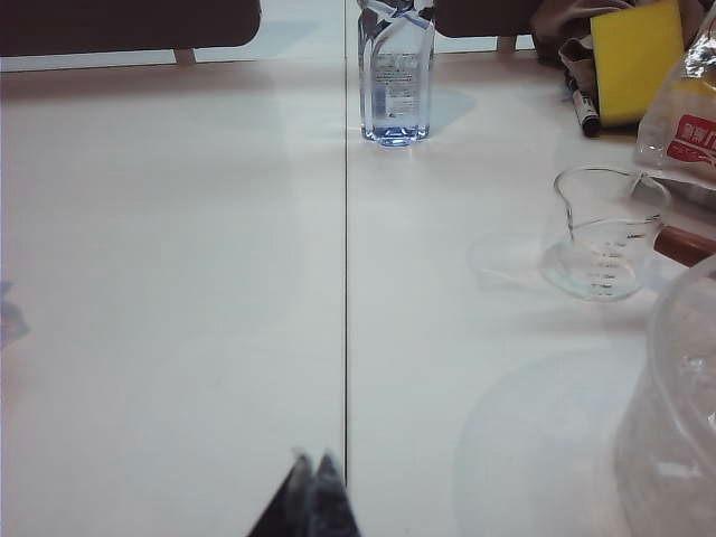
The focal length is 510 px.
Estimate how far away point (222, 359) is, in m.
0.26
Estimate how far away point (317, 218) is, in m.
0.36
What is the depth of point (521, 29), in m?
0.62
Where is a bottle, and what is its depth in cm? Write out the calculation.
Location: (396, 34)
Endpoints: (360, 73), (430, 73)
Size in pixels = 430 − 360 = 70 px
Real size ≈ 5.8 cm
Depth = focal length × real size ÷ size in pixels = 510 × 5.8 ÷ 70 = 42.3 cm
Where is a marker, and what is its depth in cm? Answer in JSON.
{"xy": [585, 111], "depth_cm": 45.9}
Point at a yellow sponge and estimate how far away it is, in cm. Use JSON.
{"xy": [638, 39], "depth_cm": 43.6}
